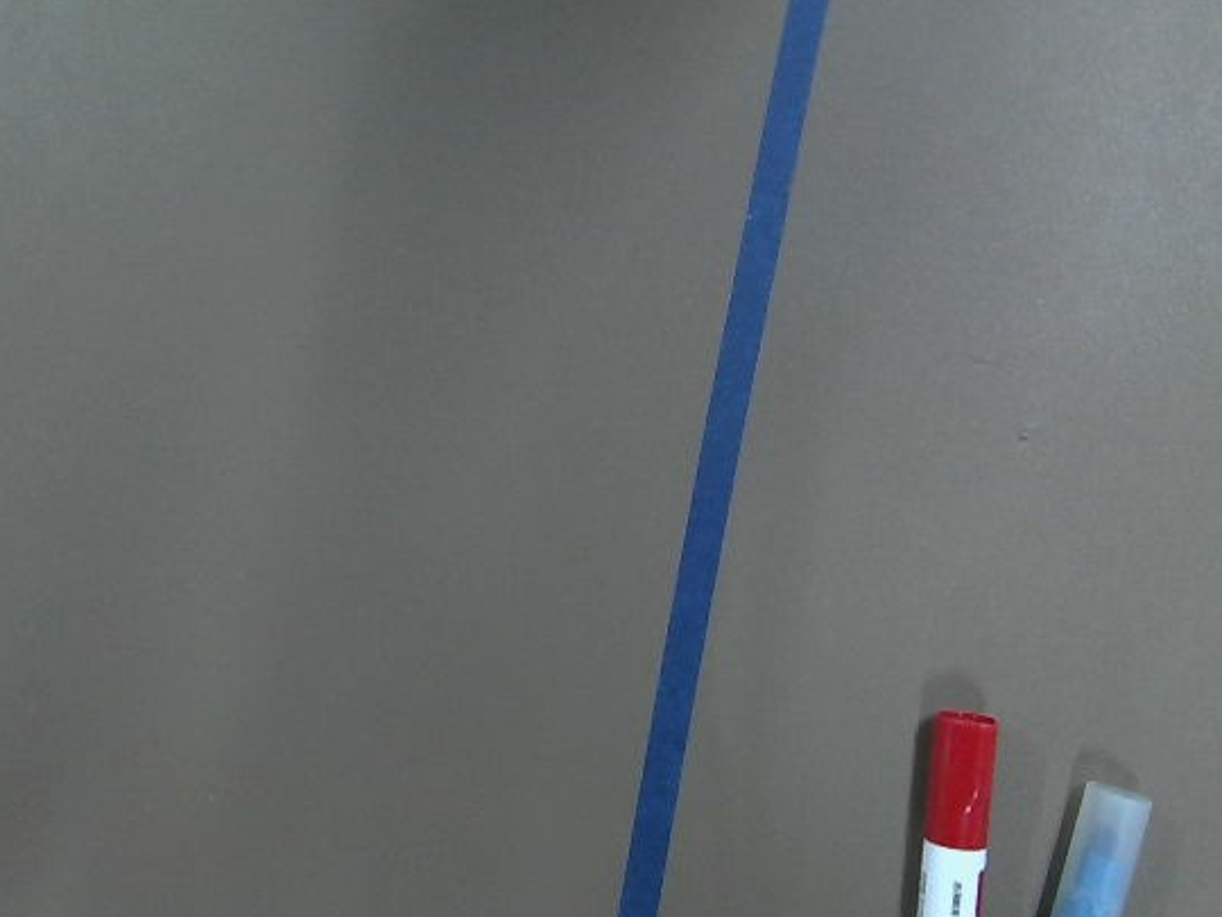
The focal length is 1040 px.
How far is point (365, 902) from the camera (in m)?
0.28
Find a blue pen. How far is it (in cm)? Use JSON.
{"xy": [1112, 823], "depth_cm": 24.9}
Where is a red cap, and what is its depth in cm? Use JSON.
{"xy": [965, 734], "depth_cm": 25.1}
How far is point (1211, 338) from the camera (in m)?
0.26
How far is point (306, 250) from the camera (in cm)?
28.2
